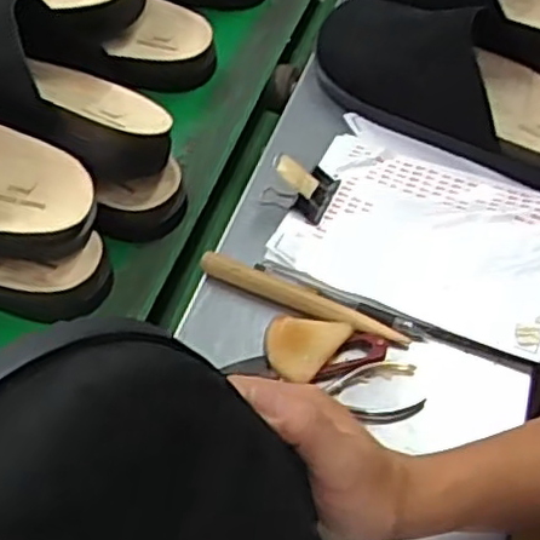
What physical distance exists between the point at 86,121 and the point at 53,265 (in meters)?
0.109

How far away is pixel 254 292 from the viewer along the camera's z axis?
0.568 metres

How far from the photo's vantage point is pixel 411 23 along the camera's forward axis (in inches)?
25.76

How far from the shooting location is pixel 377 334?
54.2 cm

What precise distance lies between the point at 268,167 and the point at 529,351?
9.87 inches

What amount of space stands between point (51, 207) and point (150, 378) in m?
0.333

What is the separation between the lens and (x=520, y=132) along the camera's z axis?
626 mm

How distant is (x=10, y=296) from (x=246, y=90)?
1.021 ft

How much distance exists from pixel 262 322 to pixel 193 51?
0.979 feet

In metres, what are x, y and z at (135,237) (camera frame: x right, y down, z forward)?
(-0.109, -0.026, 0.634)

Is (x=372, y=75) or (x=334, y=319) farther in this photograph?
(x=372, y=75)

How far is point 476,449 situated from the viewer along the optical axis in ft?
1.359

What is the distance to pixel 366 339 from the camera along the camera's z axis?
0.540 m

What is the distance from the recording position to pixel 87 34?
2.291ft

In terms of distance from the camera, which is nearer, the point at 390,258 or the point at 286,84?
the point at 390,258

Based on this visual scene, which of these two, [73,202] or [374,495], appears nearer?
[374,495]

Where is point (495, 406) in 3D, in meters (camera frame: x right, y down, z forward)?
(0.154, 0.093, 0.526)

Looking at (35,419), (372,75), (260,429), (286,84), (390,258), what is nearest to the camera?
(35,419)

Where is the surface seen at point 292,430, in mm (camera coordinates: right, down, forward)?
(10, 68, 332)

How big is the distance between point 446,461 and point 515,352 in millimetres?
149

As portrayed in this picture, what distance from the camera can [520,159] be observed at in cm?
61.8

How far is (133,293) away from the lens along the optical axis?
611mm

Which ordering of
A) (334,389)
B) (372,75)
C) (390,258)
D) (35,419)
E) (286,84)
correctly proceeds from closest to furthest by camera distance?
(35,419), (334,389), (390,258), (372,75), (286,84)
